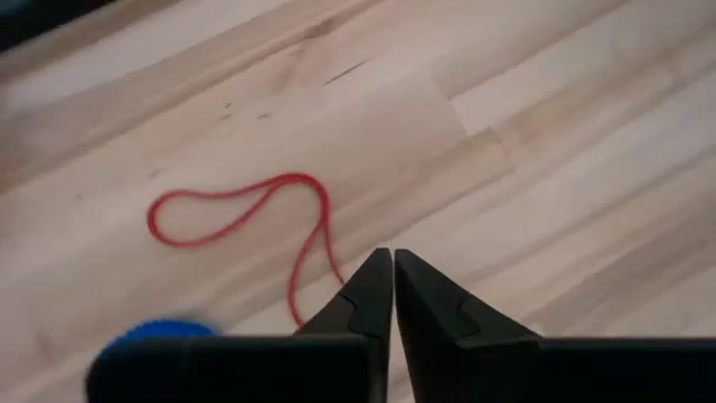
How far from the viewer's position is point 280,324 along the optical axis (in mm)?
176

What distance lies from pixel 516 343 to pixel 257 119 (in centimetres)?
17.5

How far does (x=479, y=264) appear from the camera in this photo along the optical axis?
0.182 meters

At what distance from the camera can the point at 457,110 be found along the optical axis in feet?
0.628

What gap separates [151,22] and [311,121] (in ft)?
0.334

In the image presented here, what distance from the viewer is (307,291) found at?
178 mm

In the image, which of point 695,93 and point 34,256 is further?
point 695,93

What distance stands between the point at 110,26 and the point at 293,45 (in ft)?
0.322

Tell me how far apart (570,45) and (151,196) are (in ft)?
0.775

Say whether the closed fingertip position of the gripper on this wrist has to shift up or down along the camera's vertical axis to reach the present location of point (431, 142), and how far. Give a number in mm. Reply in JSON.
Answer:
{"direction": "up", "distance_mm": 51}

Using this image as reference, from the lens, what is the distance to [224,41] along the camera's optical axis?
192 mm

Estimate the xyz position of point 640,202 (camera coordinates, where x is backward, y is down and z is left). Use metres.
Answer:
(-0.189, -0.001, -0.147)

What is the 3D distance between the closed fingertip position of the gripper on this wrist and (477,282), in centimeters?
8.9

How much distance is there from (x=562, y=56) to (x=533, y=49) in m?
0.016

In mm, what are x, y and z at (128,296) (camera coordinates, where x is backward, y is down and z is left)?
(-175, 45, 114)

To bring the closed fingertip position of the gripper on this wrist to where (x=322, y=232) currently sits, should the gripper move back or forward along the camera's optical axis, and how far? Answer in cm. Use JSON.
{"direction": "forward", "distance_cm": 7.2}

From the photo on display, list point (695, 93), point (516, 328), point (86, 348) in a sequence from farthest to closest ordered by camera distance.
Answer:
point (695, 93), point (86, 348), point (516, 328)

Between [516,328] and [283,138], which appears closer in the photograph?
[516,328]

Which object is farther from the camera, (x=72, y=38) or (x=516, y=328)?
(x=72, y=38)

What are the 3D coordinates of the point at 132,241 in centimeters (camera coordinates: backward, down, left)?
(-17.8, 1.8, 11.3)

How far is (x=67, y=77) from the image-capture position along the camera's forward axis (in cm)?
18.7

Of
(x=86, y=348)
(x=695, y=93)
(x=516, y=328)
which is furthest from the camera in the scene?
(x=695, y=93)

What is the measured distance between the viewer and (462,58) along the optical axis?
19.5cm

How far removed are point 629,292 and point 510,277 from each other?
6.2 centimetres

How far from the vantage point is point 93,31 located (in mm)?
190

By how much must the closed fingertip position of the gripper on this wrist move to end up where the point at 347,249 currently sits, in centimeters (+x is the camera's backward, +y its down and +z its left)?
(-7.2, 0.3, 1.7)

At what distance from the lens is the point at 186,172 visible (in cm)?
18.3
